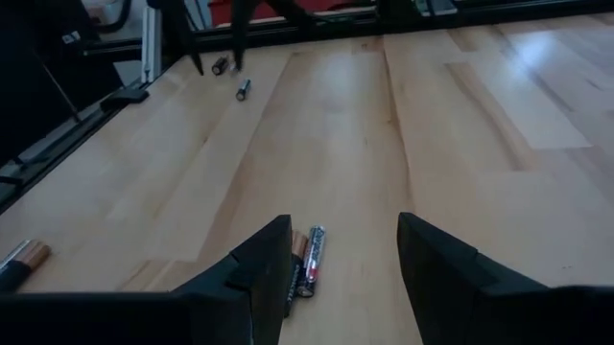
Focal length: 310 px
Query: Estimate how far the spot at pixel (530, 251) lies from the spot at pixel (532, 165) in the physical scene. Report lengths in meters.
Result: 0.080 meters.
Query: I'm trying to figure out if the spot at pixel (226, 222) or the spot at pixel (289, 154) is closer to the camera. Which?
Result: The spot at pixel (226, 222).
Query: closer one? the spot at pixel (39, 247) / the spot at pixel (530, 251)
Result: The spot at pixel (530, 251).
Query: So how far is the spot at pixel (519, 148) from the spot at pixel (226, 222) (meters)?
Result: 0.224 meters.
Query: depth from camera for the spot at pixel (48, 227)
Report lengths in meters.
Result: 0.237 meters.
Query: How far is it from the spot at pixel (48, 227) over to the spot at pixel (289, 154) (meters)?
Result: 0.194 meters.
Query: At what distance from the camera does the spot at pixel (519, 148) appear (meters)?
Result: 0.236 meters.
